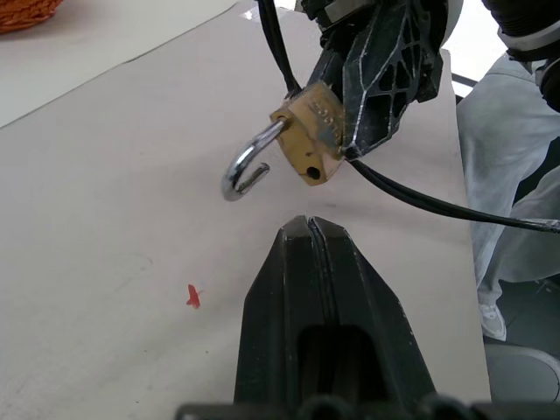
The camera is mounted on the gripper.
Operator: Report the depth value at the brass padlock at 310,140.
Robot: around 9.4 cm
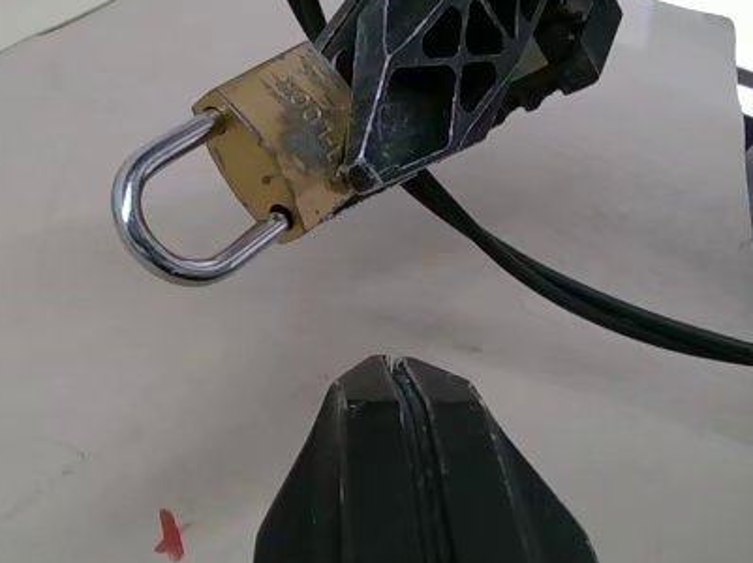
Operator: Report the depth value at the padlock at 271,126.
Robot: around 10.2 cm
